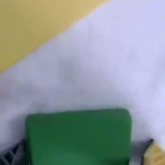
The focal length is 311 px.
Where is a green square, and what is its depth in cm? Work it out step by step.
Location: (78, 153)
Opposite edges: (29, 157), (130, 152)
Size in the image = sqrt((130 - 29)^2 + (157 - 152)^2) = 101 px
Actual size: about 3.6 cm
Distance from the camera = focal length * actual size / size in the image = 311 * 3.6 / 101 = 11.1 cm
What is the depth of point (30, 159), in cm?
11.2
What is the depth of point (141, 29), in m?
0.096
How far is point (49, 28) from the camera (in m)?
0.087
